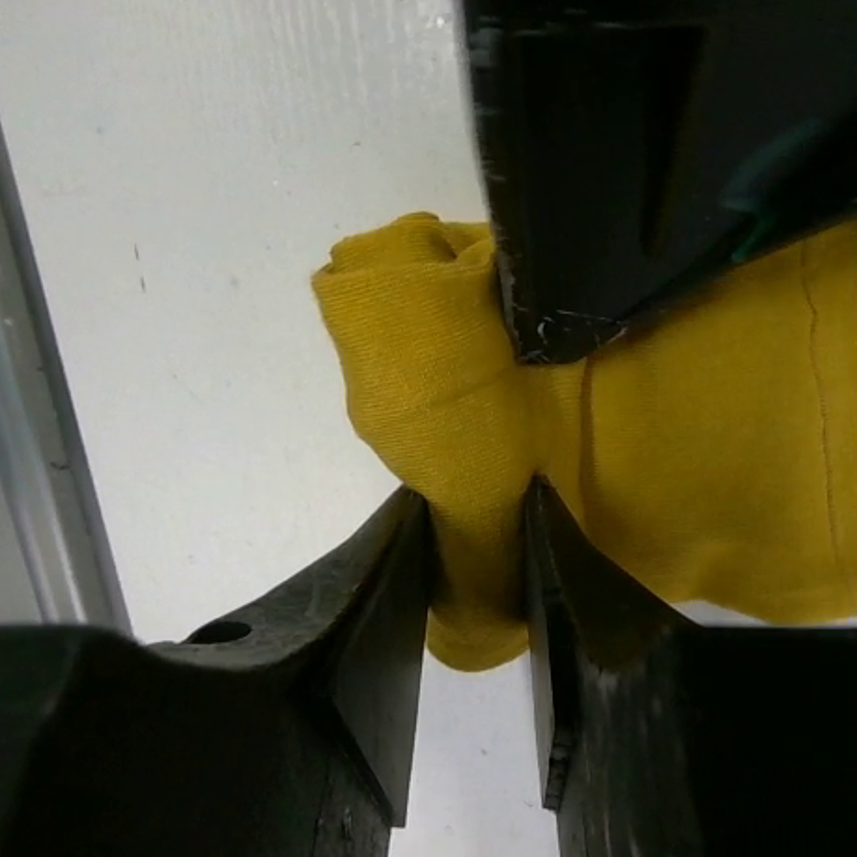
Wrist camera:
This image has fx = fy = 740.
So is the sock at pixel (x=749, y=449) left of the fingers, or right of them?
right
